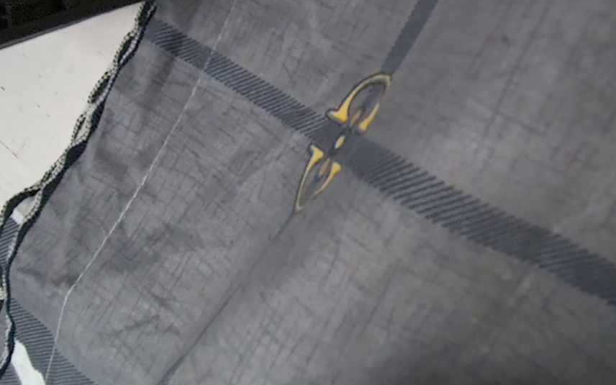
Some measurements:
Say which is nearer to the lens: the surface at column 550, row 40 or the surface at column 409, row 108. The surface at column 550, row 40
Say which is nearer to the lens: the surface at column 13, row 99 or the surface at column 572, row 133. The surface at column 572, row 133
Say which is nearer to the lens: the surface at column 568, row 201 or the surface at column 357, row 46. The surface at column 568, row 201
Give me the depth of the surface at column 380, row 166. 0.113 m
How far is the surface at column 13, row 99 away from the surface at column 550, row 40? 0.218 m
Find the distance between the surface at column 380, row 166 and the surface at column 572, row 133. 0.042 m
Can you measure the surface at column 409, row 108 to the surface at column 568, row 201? 0.041 m
